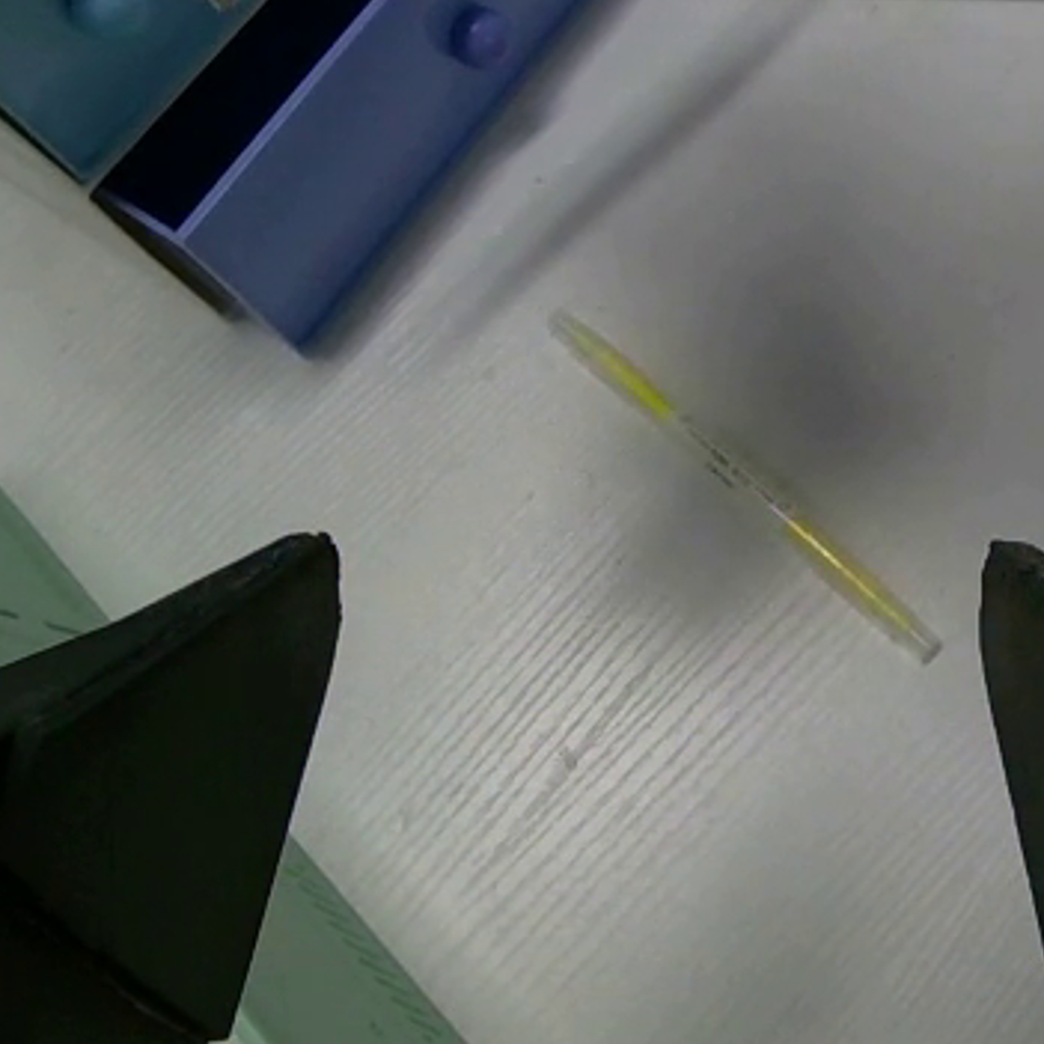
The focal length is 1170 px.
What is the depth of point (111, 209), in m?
0.32
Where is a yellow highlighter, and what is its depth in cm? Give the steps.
Position in the image: (608, 364)
Opposite edges: (553, 317), (935, 653)
Span in the image = √((935 − 553)² + (653 − 317)²) = 509 px
Physical span ≈ 15.6 cm
Depth = focal length × physical span / span in the image = 1170 × 15.6 / 509 = 35.9 cm
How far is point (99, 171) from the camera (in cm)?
31.1
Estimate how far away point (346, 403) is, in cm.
37.2
